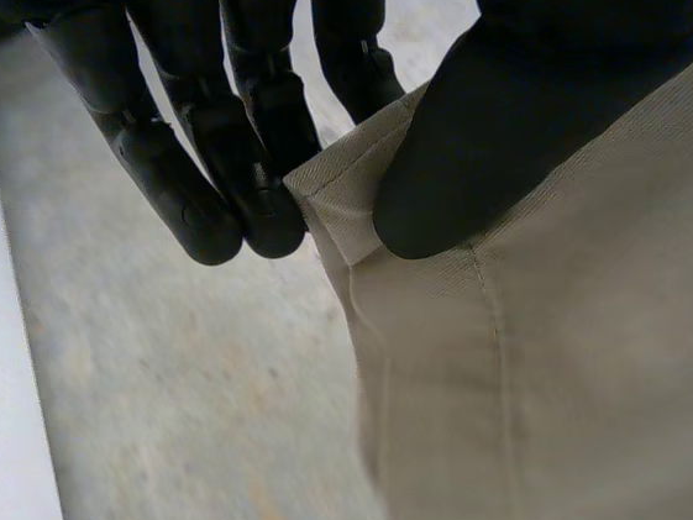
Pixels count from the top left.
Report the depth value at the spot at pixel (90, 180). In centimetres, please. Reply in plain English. In this image, the depth of the spot at pixel (90, 180) is roughly 75.4 centimetres.
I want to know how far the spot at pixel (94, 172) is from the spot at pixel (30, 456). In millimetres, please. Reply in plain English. The spot at pixel (94, 172) and the spot at pixel (30, 456) sit about 426 millimetres from each other.
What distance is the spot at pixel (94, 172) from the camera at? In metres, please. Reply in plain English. Relative to the camera, the spot at pixel (94, 172) sits at a depth of 0.760 metres.
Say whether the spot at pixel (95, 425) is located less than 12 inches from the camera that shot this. No.
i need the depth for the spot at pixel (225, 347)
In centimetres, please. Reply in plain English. The depth of the spot at pixel (225, 347) is 62.0 centimetres.
